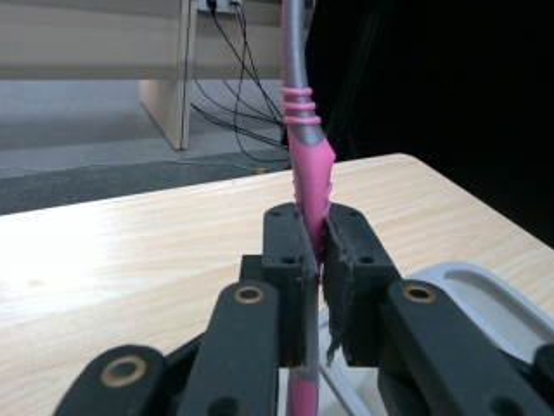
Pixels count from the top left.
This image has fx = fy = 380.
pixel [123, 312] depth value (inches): 10.3
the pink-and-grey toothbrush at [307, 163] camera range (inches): 3.9
